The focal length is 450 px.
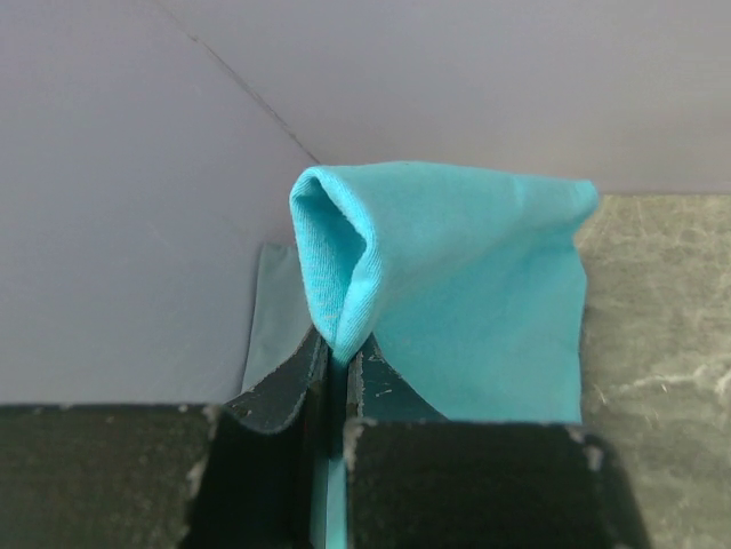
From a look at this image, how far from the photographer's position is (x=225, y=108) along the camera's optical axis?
376 mm

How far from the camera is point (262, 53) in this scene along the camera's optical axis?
0.342 m

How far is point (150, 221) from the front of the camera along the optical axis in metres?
0.323

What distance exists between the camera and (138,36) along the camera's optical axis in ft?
0.994

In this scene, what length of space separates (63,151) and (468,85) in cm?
27.2

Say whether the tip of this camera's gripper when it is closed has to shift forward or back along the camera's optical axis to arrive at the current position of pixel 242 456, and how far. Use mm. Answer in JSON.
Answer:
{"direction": "back", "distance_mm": 109}

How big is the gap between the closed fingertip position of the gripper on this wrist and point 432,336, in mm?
51

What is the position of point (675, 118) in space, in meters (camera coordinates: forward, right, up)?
(0.307, 0.216, 0.110)

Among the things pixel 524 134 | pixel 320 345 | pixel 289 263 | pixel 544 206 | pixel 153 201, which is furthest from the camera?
pixel 289 263

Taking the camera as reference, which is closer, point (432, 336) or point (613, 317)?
point (432, 336)

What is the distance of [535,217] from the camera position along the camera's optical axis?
21.3 cm

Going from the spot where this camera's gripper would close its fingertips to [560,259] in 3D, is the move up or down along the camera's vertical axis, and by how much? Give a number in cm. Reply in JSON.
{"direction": "up", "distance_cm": 2.9}

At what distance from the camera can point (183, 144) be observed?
34.2cm

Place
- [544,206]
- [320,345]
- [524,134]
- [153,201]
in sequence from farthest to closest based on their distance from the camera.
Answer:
[524,134]
[153,201]
[544,206]
[320,345]

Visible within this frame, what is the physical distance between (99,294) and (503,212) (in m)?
0.261

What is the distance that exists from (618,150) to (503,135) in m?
0.091

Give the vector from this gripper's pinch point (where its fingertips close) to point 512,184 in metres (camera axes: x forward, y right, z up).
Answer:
(0.041, 0.069, 0.057)

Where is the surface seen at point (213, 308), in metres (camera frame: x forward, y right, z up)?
(0.383, -0.129, -0.026)

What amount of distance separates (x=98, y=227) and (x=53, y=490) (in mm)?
306

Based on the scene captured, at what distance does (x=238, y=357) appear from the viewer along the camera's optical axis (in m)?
0.414

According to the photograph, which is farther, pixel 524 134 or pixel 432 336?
pixel 524 134

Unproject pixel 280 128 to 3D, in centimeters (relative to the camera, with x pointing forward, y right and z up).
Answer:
(43.9, -8.2, 14.6)

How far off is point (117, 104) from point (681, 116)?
1.255 ft

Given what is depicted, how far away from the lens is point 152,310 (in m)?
0.331

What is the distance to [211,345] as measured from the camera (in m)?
0.386

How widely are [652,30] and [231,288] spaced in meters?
0.352

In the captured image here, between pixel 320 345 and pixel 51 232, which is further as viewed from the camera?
pixel 51 232
